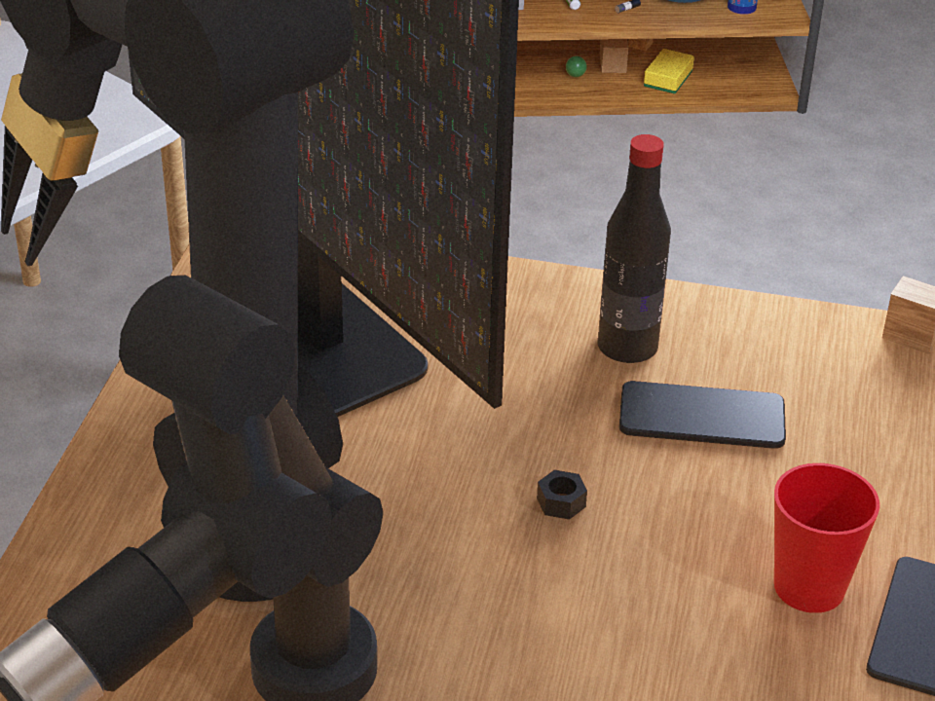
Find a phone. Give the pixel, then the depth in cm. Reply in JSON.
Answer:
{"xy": [702, 414], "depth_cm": 168.6}

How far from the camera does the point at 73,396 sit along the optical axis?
2.68 meters

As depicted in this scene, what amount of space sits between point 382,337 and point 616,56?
1779 mm

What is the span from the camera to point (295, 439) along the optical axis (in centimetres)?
122.9

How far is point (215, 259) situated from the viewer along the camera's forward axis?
1306 millimetres

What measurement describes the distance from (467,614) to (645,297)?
0.38 m

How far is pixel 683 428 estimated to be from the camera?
5.475ft

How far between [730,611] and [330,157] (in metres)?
0.51

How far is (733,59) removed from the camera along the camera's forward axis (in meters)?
3.49

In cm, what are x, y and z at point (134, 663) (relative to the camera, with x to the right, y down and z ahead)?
(-20.8, 19.6, 113.4)

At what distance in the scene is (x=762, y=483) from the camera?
1625 mm

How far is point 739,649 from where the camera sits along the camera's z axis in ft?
4.81

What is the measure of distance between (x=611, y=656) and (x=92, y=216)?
71.76 inches

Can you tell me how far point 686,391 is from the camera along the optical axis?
171.1cm

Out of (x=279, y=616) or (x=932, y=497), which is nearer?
(x=279, y=616)

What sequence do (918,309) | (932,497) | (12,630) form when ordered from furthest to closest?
(918,309) > (932,497) > (12,630)

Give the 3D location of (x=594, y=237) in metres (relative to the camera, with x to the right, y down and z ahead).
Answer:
(0.213, -0.190, 3.035)

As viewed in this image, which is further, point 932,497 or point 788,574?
point 932,497

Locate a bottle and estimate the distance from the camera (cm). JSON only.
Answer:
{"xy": [636, 260], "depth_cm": 168.1}
